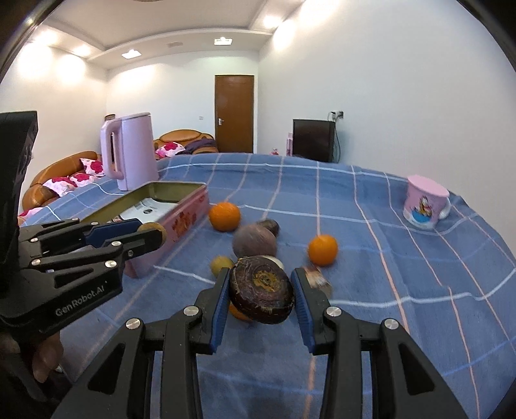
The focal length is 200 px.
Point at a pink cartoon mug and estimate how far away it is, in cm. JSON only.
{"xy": [427, 204], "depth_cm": 27.3}
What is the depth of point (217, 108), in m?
3.732
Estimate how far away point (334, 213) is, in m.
0.339
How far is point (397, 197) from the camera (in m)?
0.379
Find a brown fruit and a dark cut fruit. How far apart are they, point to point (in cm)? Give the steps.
Brown fruit: at (251, 240), depth ≈ 19.6 cm
Dark cut fruit: at (260, 287), depth ≈ 9.9 cm
Gap in the image plane ≈ 1.7 cm
Depth gap = 19.6 - 9.9 = 9.7 cm
Total distance = √(gap in the image plane² + depth gap²) = √(1.7² + 9.7²) = 9.8 cm
